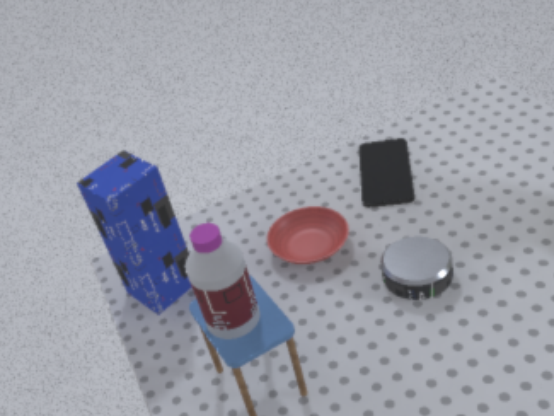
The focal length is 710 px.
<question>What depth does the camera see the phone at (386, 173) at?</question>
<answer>roughly 108.3 centimeters</answer>
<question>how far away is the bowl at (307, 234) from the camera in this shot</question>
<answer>roughly 101.8 centimeters</answer>
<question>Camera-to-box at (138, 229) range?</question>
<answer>roughly 87.3 centimeters</answer>
